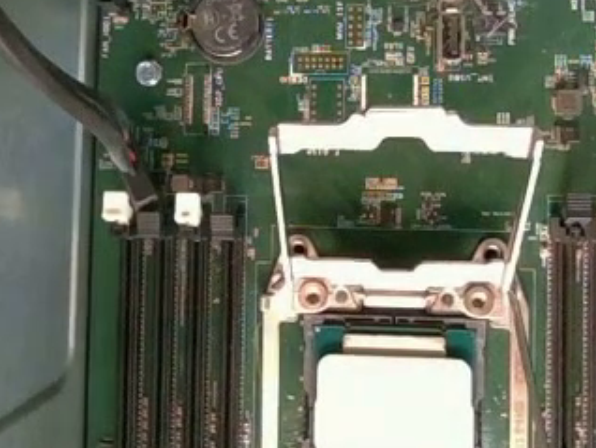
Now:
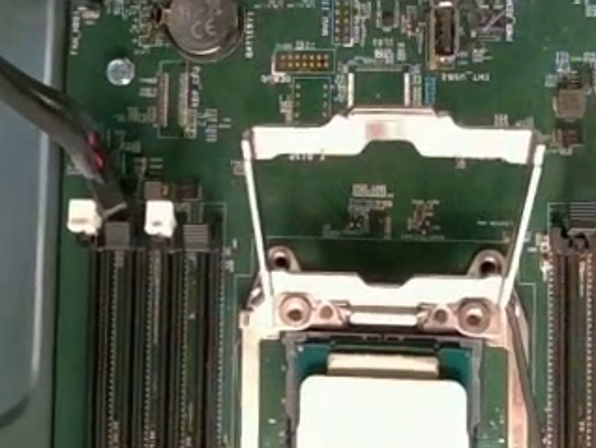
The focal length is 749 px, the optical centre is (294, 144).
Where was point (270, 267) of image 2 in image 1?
[290, 253]
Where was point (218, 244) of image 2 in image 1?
[240, 233]
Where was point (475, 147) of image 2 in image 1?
[480, 143]
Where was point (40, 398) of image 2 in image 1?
[75, 376]
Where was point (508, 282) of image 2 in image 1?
[510, 267]
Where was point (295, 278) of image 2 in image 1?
[313, 264]
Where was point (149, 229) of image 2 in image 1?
[178, 219]
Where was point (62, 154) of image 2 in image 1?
[96, 150]
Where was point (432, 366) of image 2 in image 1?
[439, 345]
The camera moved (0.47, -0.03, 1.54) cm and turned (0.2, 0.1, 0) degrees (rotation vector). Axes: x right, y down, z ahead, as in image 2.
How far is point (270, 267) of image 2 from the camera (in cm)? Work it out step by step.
In image 1: (290, 253)
Lens distortion: small
With the camera's turn undone = (290, 253) rotated by (-0.2, -0.1, 0) degrees = (289, 256)
Disparity in x = 289 - 270 = 19 px
Pixels from centre = 289 - 294 = -5 px
Depth = (focal length × move right - pixels from centre × move ahead) / disparity = (749 × 0.47 - (-5) × 1.54) / 19 = (352.03 - (-7.7)) / 19 = 359.73 / 19 = 18.9 cm
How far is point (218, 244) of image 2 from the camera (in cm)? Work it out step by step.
In image 1: (240, 233)
Lens distortion: small
With the camera's turn undone = (240, 233) rotated by (-0.2, -0.1, 0) degrees = (239, 236)
Disparity in x = 239 - 218 = 21 px
Pixels from centre = 239 - 294 = -55 px
Depth = (focal length × move right - pixels from centre × move ahead) / disparity = (749 × 0.47 - (-55) × 1.54) / 21 = (352.03 - (-84.7)) / 21 = 436.73 / 21 = 20.8 cm
